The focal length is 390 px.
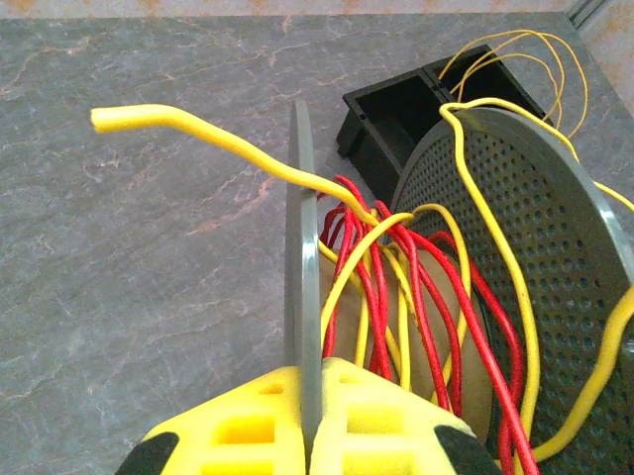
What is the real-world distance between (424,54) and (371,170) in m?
0.269

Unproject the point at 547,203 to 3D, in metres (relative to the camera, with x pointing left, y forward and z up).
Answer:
(-0.062, 0.103, 0.009)

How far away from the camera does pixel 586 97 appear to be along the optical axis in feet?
2.130

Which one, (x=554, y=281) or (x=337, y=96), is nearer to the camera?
(x=554, y=281)

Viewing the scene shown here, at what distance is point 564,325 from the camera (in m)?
0.095

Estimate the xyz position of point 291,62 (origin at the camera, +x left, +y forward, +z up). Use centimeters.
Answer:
(2.8, 53.5, 24.2)

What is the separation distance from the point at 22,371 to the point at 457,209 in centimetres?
38.4

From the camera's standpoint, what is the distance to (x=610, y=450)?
0.265 feet

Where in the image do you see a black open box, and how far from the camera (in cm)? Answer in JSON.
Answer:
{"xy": [396, 110], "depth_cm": 52.1}

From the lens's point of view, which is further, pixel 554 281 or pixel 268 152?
pixel 268 152

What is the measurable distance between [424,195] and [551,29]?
0.744 meters

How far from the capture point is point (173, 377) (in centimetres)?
36.2

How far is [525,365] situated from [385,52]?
1.880ft

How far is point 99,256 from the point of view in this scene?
0.386 m

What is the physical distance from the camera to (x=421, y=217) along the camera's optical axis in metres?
0.175

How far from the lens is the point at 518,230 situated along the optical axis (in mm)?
113

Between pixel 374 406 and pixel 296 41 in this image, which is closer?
pixel 374 406

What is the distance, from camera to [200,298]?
393 mm
